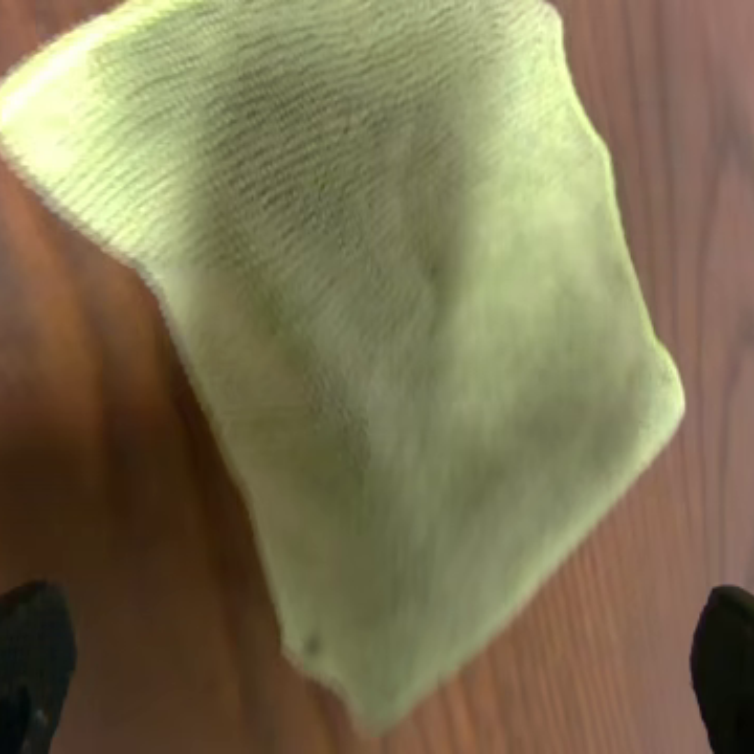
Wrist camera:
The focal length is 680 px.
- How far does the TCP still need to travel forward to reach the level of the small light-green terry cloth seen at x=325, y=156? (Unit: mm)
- Approx. 93 mm
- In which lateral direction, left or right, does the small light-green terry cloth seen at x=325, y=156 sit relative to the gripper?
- Left
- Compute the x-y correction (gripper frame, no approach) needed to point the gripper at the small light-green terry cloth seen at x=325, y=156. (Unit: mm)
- Left 11 mm / up 49 mm
